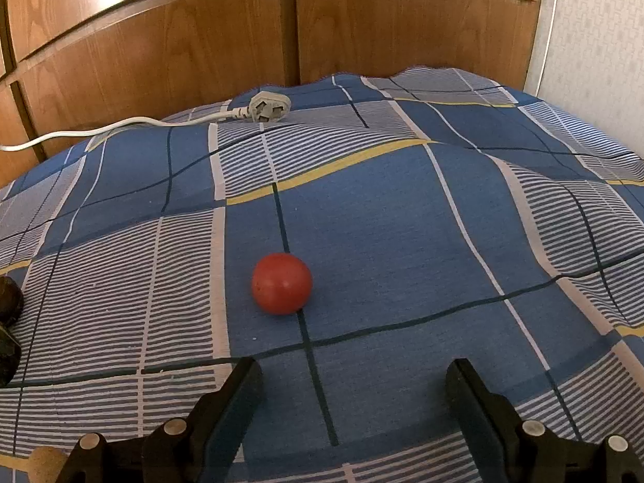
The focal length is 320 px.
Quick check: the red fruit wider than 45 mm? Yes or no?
no
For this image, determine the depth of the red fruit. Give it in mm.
126
